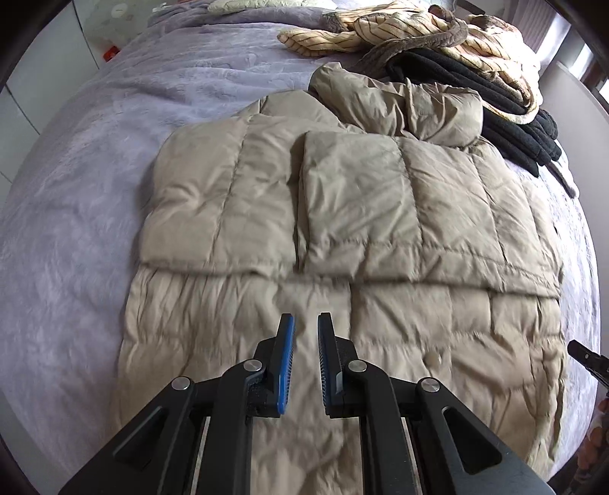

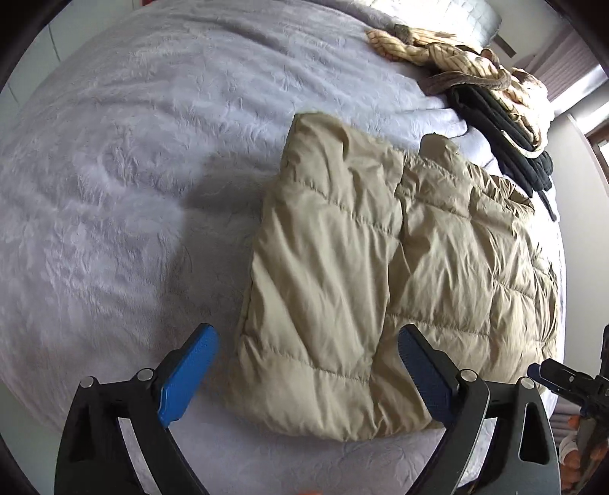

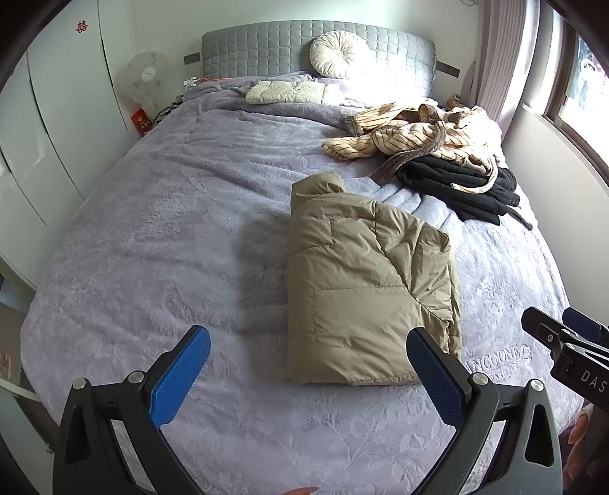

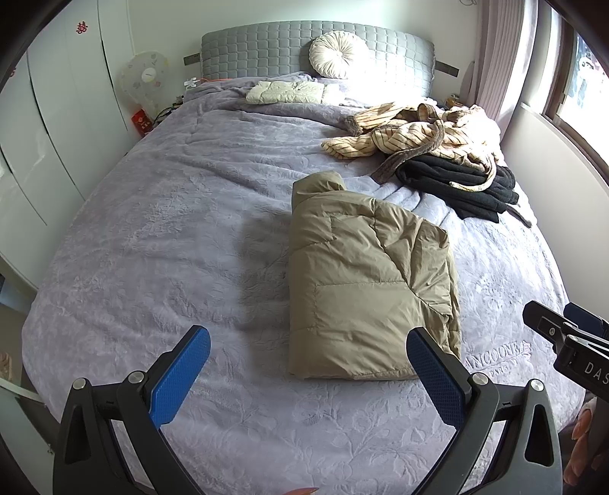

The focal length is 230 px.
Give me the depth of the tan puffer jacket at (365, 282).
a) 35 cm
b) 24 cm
a
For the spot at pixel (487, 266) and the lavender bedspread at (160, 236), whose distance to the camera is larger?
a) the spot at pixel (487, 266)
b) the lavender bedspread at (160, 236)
b
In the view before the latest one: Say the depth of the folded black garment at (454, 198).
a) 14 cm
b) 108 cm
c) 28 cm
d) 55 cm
d
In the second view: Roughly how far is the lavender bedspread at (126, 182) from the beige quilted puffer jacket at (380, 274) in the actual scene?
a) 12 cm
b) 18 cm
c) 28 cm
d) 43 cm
c
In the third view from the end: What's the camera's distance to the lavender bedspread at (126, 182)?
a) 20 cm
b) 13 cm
a
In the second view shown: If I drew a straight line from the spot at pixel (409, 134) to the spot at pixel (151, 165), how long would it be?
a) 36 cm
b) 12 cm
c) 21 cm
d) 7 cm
a
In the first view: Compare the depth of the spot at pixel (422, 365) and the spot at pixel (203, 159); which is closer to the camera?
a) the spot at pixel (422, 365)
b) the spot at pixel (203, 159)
a
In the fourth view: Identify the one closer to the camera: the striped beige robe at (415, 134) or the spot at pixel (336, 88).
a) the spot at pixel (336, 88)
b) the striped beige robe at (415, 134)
b
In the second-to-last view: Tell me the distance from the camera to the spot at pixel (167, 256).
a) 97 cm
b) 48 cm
b
